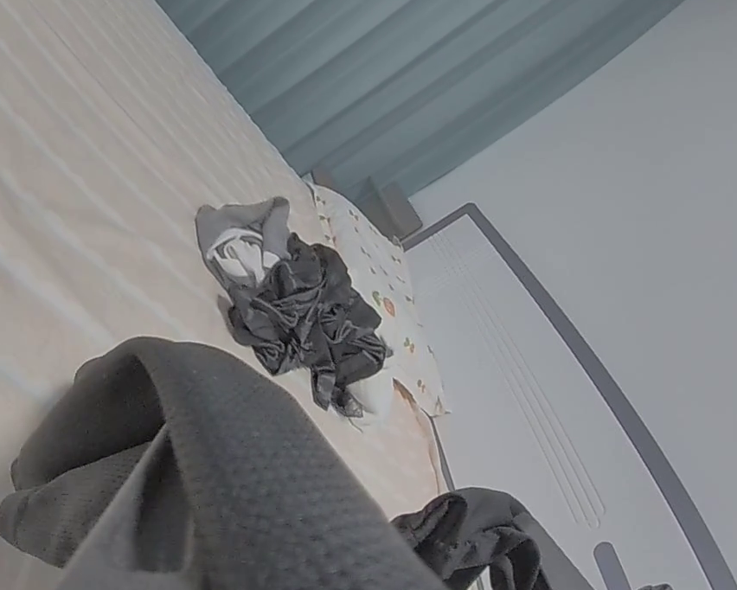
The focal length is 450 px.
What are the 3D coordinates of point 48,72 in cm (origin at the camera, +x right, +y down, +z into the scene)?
(-37.2, -25.1, 39.0)

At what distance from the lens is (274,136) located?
167.0 cm

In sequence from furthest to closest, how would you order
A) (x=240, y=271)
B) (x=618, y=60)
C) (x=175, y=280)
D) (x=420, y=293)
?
(x=618, y=60), (x=420, y=293), (x=240, y=271), (x=175, y=280)

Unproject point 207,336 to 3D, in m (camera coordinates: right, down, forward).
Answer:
(-0.180, 0.053, 0.500)

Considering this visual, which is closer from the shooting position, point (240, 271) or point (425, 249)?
point (240, 271)

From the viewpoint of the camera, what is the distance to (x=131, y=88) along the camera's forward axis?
23.33 inches

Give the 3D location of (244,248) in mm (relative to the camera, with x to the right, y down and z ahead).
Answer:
(-165, -59, 592)

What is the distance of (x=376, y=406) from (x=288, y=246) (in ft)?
1.014

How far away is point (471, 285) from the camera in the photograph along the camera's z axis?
1.465m

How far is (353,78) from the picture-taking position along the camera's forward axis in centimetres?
159.1

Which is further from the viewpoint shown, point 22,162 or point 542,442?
point 542,442

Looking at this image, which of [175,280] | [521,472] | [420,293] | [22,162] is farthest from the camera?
[420,293]

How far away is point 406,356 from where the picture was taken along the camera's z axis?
1.139 meters

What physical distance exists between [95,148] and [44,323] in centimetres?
25.9

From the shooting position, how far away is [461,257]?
61.33 inches

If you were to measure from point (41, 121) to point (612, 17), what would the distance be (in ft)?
7.166

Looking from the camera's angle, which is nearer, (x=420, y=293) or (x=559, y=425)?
(x=559, y=425)

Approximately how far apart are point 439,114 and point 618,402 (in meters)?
1.258

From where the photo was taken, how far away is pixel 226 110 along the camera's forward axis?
3.512ft

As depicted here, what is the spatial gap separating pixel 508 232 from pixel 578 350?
0.531 m

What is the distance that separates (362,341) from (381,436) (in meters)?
0.248

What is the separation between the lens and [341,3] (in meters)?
1.396

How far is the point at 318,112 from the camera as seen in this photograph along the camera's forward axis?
164.9 centimetres
